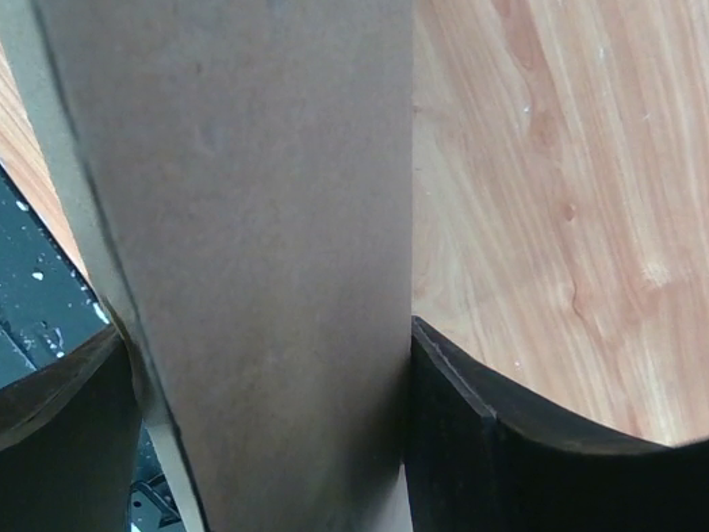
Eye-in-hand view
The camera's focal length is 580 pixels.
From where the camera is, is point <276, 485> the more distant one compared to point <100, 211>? Yep.
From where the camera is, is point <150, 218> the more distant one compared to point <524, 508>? Yep.
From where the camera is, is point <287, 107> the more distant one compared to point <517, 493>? Yep.
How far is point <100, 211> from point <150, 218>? About 0.8 centimeters.
